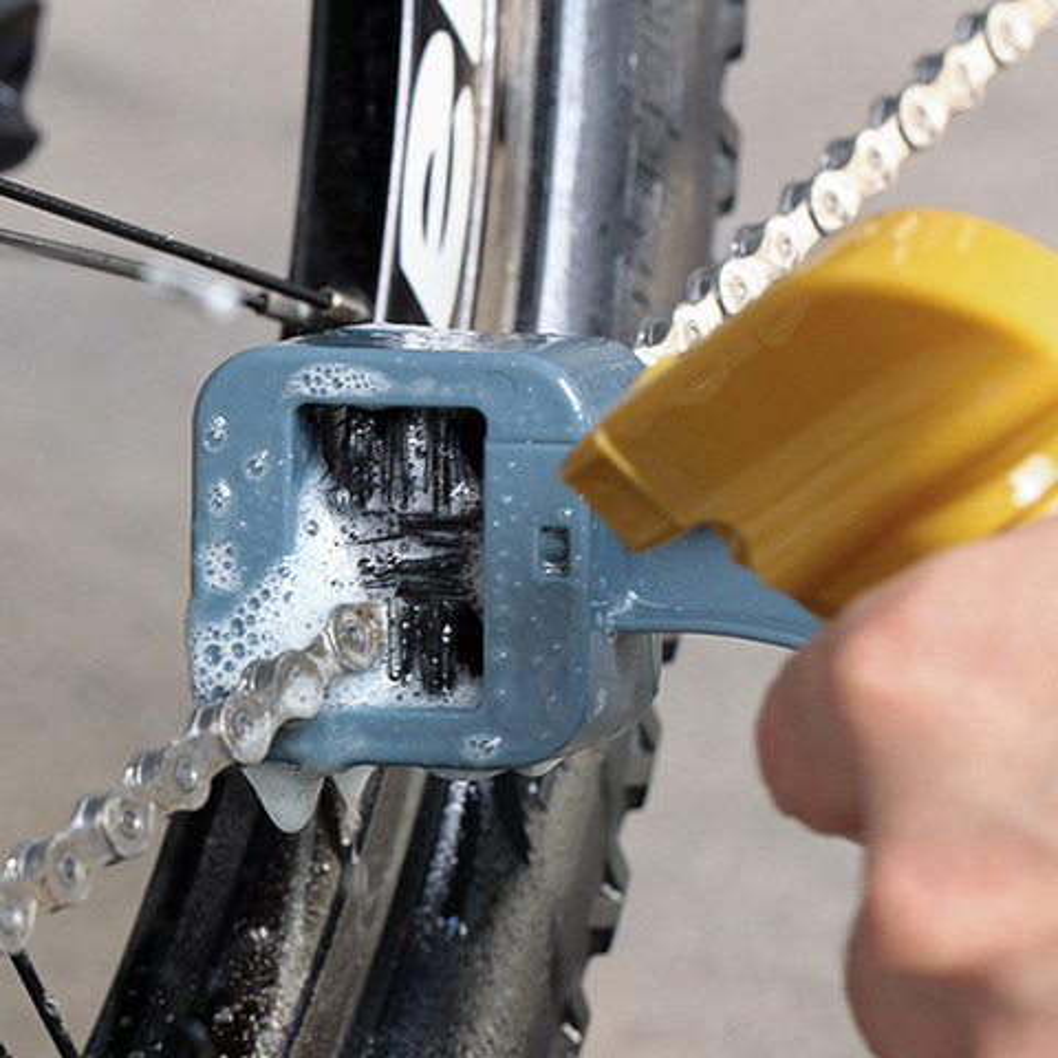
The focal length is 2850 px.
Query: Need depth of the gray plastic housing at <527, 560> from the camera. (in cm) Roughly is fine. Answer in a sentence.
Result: The gray plastic housing at <527, 560> lies at roughly 47 centimeters from the camera.
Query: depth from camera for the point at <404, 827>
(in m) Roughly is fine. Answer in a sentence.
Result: The point at <404, 827> lies at roughly 0.65 meters from the camera.
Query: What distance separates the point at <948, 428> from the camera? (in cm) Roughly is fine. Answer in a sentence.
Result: From the viewpoint of this photo, the point at <948, 428> is 36 centimeters away.
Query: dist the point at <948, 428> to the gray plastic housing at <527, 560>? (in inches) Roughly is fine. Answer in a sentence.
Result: As the crow flies, the point at <948, 428> to the gray plastic housing at <527, 560> is 5 inches.
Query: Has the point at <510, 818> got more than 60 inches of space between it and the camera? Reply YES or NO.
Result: NO
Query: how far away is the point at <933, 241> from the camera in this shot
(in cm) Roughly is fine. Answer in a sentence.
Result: From where the picture was taken, the point at <933, 241> is about 36 centimeters away.
